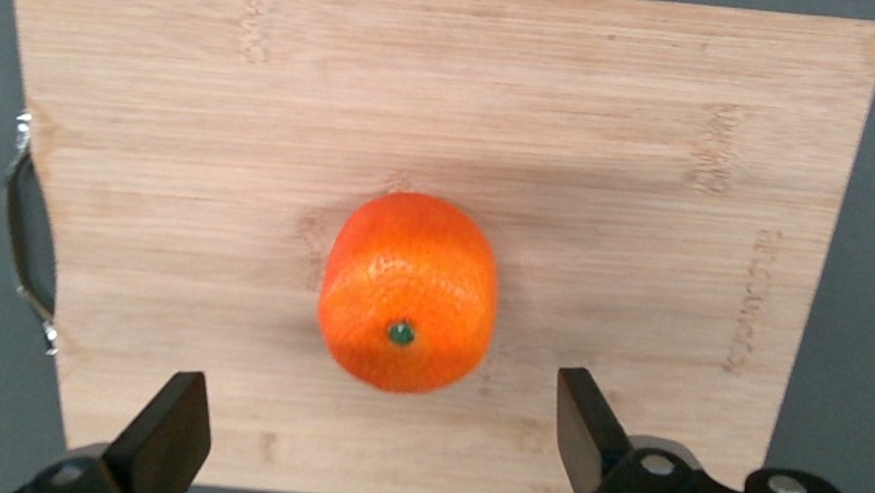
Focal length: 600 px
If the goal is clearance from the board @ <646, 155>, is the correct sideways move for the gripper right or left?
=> left
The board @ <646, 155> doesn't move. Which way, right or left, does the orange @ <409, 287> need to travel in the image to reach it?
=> right
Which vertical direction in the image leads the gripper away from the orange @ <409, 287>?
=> down
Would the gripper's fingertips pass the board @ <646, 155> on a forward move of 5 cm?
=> no
